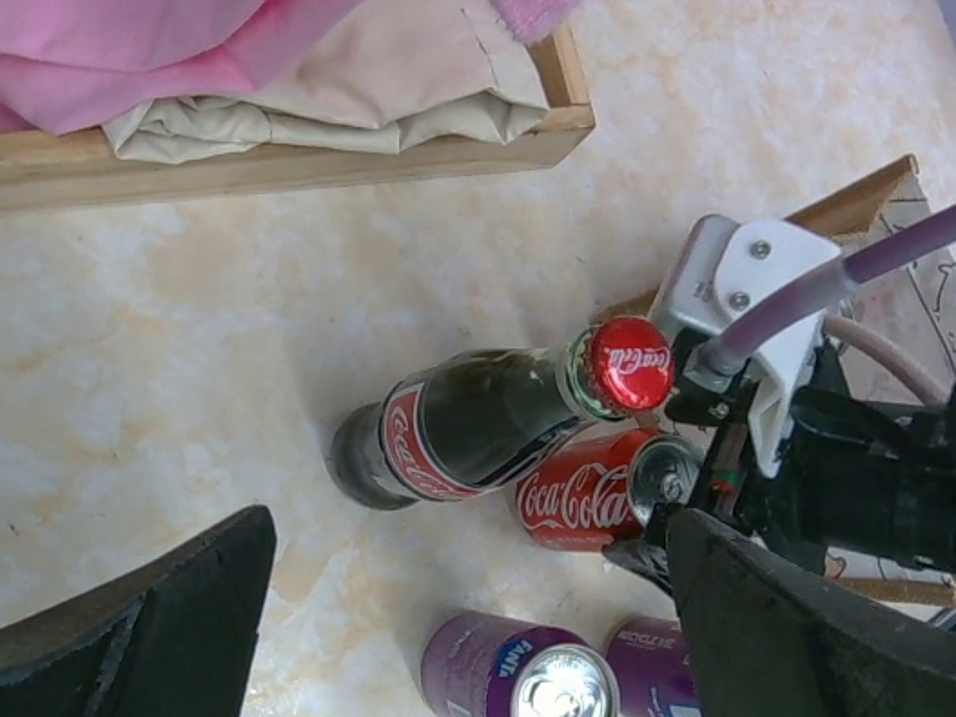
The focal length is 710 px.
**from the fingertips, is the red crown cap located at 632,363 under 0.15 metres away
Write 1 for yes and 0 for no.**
1

